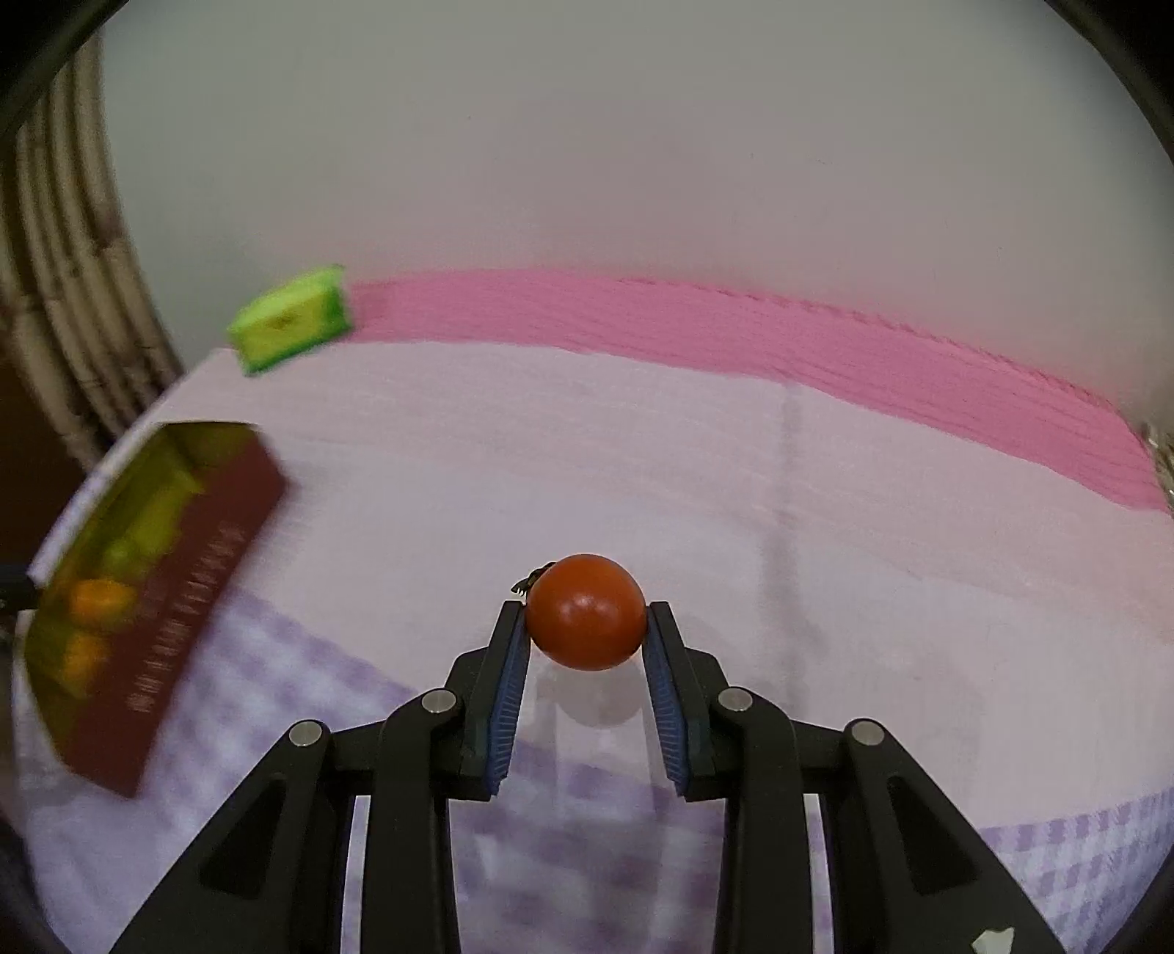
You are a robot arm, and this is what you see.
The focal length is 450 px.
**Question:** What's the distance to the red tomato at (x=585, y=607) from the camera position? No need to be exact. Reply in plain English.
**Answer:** From where the picture was taken, the red tomato at (x=585, y=607) is about 11 cm away.

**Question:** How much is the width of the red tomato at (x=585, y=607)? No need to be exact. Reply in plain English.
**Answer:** For the red tomato at (x=585, y=607), the width is 3 cm.

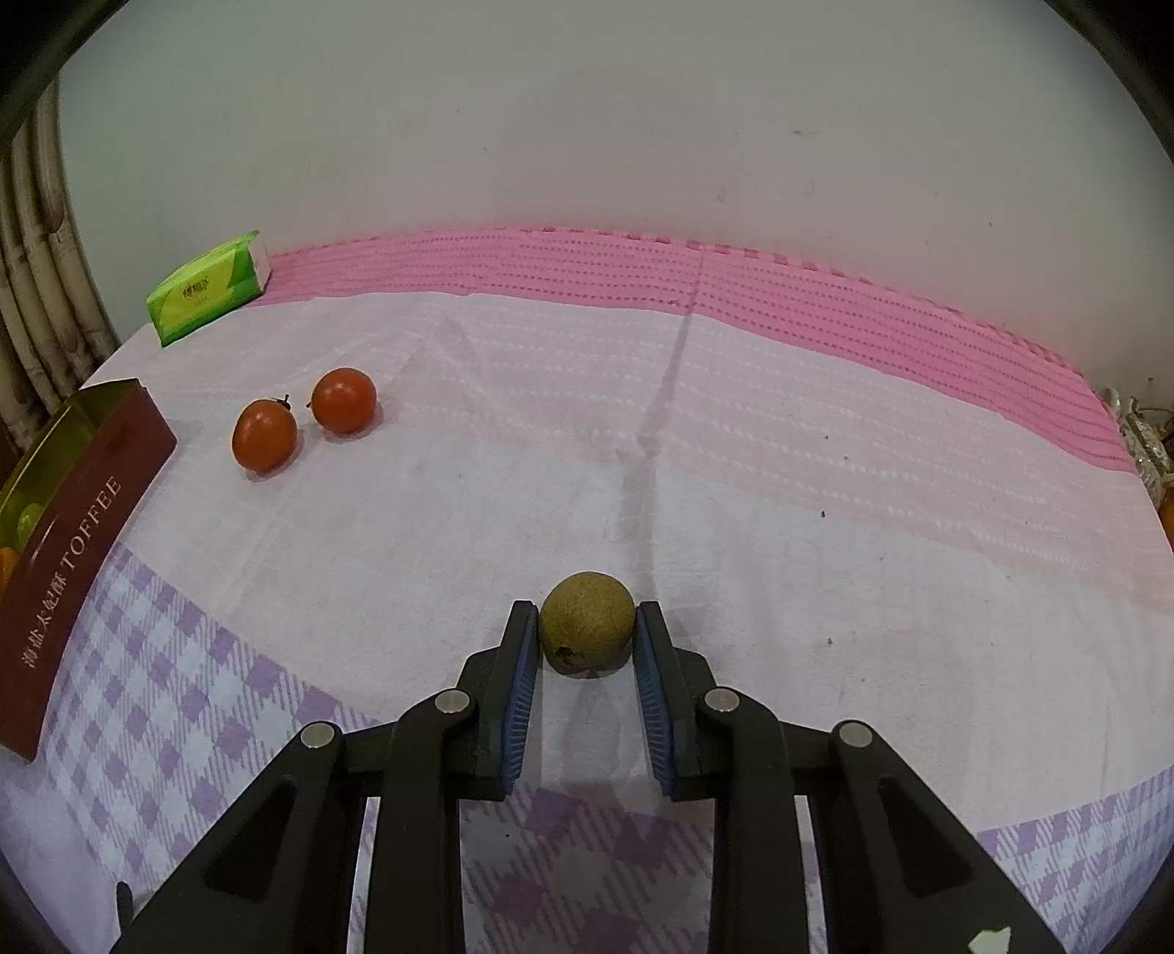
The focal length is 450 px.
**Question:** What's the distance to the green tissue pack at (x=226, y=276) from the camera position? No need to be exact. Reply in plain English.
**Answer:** From where the picture was taken, the green tissue pack at (x=226, y=276) is about 30 cm away.

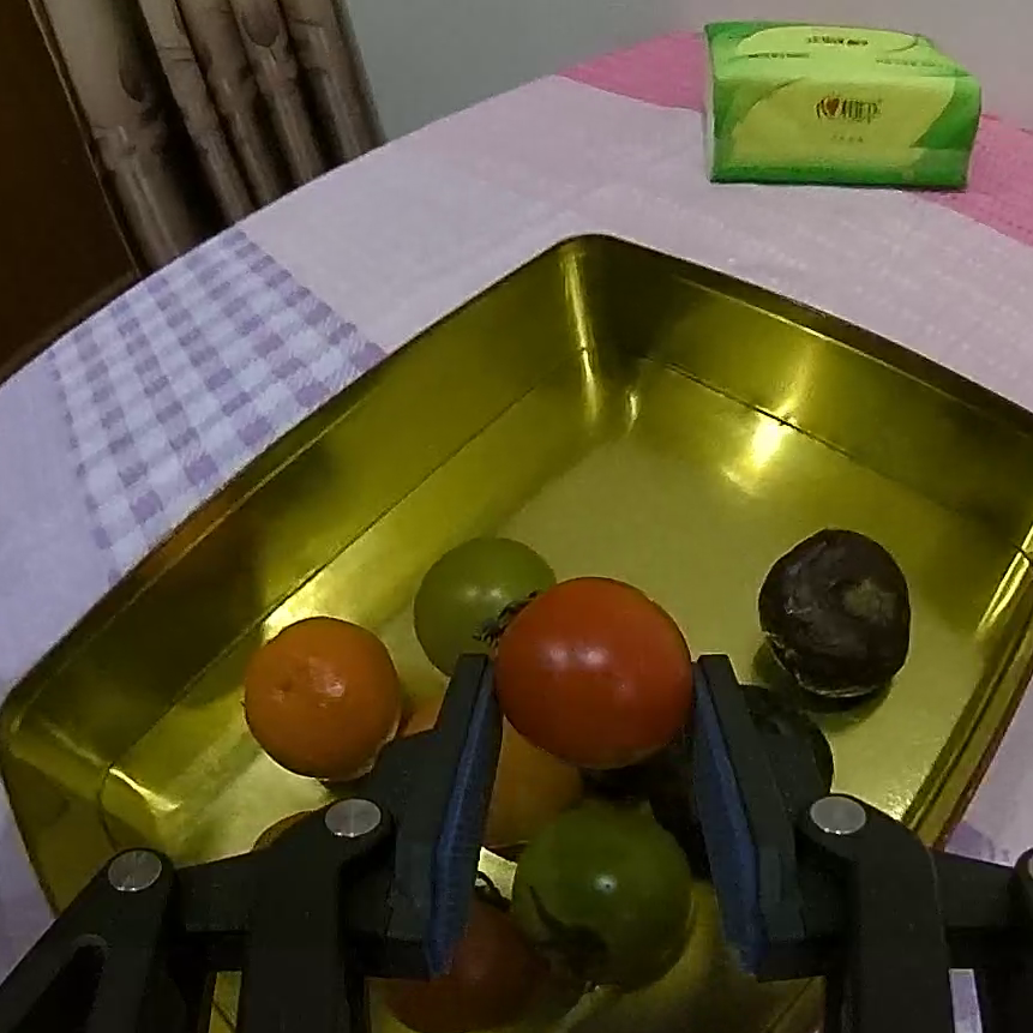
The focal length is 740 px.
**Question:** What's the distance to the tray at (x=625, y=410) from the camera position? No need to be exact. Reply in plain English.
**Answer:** From where the picture was taken, the tray at (x=625, y=410) is about 24 cm away.

